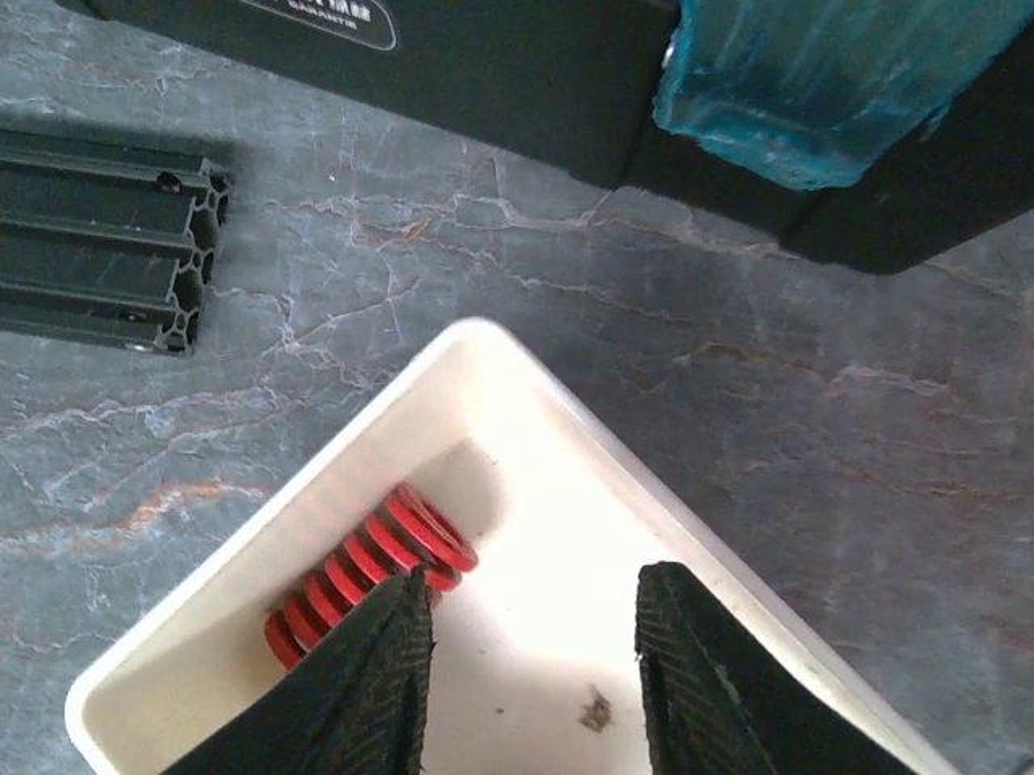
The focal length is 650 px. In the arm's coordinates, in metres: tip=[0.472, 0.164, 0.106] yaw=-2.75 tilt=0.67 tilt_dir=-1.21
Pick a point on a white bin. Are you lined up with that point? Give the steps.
White bin: at (566, 515)
Spot straight below the gripper: (504, 575)
Gap right in the image ≈ 0.019 m
Gap up in the image ≈ 0.016 m
Image right, in the arm's axes = (cos(yaw), sin(yaw)) = (cos(-2.75), sin(-2.75)) = (-0.924, -0.382)
Image up, in the arm's axes = (-sin(yaw), cos(yaw)) = (0.382, -0.924)
Move = gap right × image right + gap up × image up = 0.019 × (-0.924, -0.382) + 0.016 × (0.382, -0.924) = (-0.011, -0.022) m
Target = tip + move = (0.472, 0.164) + (-0.011, -0.022) = (0.461, 0.142) m
Length of the move = √((-0.011)² + (-0.022)²) = 0.025 m
Lined up (within 0.02 m)? 0.025 ≥ 0.02, so no
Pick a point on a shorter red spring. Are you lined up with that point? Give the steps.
Shorter red spring: at (407, 533)
Spot straight below the gripper: (504, 575)
Gap right in the image ≈ -0.024 m
Gap up in the image ≈ 0.012 m
Image right, in the arm's axes = (cos(yaw), sin(yaw)) = (cos(-2.75), sin(-2.75)) = (-0.924, -0.382)
Image up, in the arm's axes = (-sin(yaw), cos(yaw)) = (0.382, -0.924)
Move = gap right × image right + gap up × image up = -0.024 × (-0.924, -0.382) + 0.012 × (0.382, -0.924) = (0.027, -0.002) m
Target = tip + move = (0.472, 0.164) + (0.027, -0.002) = (0.499, 0.162) m
Length of the move = √(0.027² + (-0.002)²) = 0.027 m
Lined up (within 0.02 m)? 0.027 ≥ 0.02, so no
